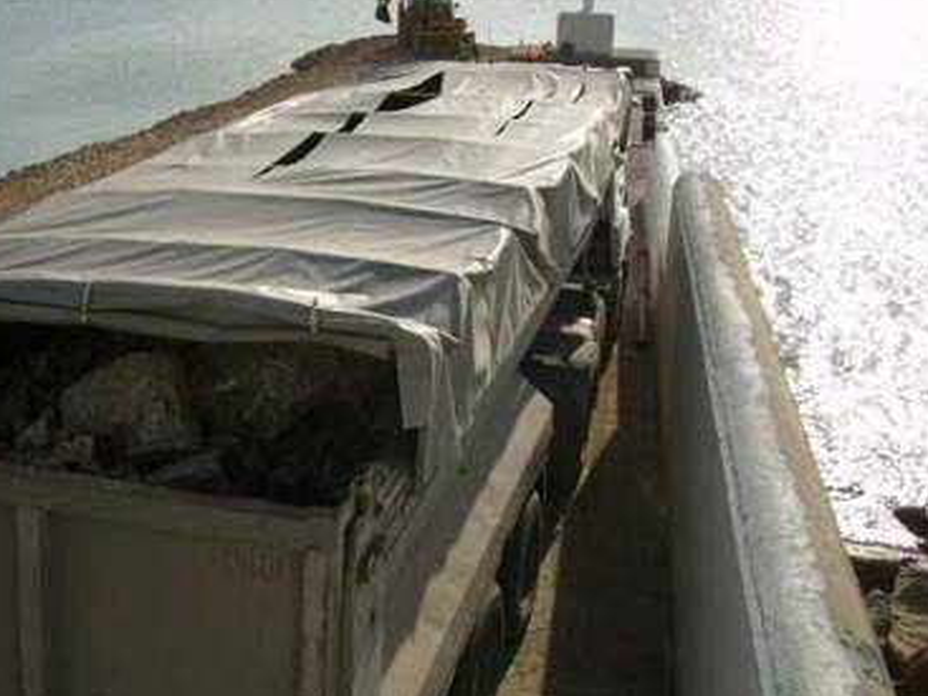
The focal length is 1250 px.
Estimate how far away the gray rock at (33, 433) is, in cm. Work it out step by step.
Endpoints: (16, 447), (51, 414)
Real size ~ 18.8 cm
Size in pixels = sqrt((51 - 16)**2 + (447 - 414)**2) = 48 px
Distance = focal length * real size / size in pixels = 1250 * 18.8 / 48 = 489.6 cm
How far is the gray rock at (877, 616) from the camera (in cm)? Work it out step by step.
Endpoints: (872, 589), (885, 635)
Real size ~ 29.9 cm
Size in pixels = sqrt((885 - 872)**2 + (635 - 589)**2) = 48 px
Distance = focal length * real size / size in pixels = 1250 * 29.9 / 48 = 778.6 cm
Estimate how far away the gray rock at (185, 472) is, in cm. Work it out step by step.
Endpoints: (146, 479), (224, 467)
Real size ~ 28.7 cm
Size in pixels = sqrt((224 - 146)**2 + (479 - 467)**2) = 79 px
Distance = focal length * real size / size in pixels = 1250 * 28.7 / 79 = 454.1 cm
